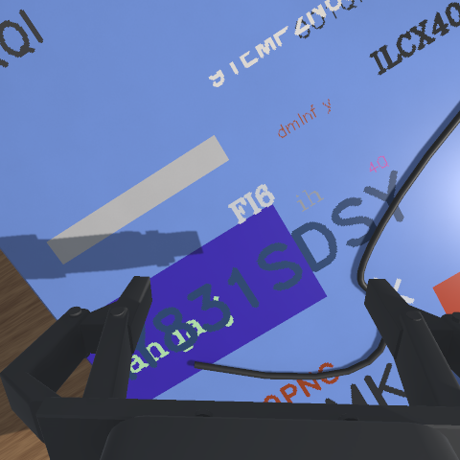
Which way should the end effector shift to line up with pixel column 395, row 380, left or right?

Easy: right.

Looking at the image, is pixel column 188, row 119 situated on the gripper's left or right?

Pixel column 188, row 119? left.

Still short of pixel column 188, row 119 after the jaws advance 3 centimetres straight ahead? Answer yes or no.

Yes

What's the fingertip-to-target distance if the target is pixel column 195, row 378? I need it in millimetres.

104 millimetres away.

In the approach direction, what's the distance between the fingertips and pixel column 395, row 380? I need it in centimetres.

4.7 centimetres along the approach axis.

